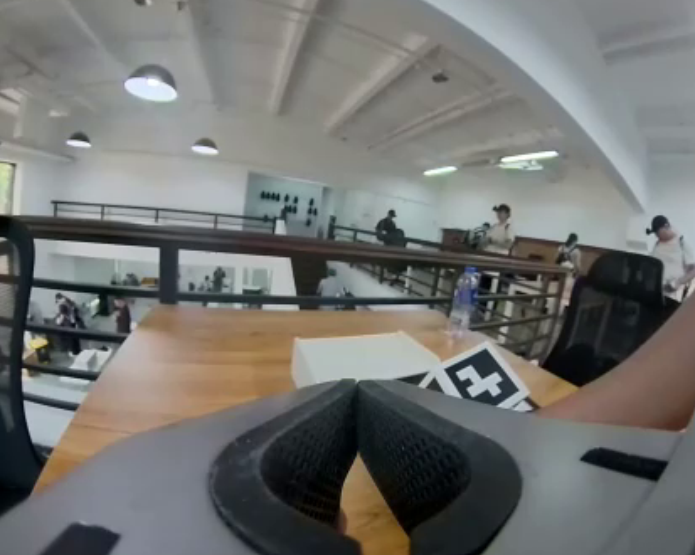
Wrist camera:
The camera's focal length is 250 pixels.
| estimated depth of point (475, 185) | 5.5m |
| distance from camera to point (332, 317) | 0.8m |
| point (544, 66) distance from lens | 1.1m |
| measured depth of point (286, 248) | 0.9m |
| depth at point (556, 158) | 4.0m |
| point (142, 71) z distance from camera | 1.5m |
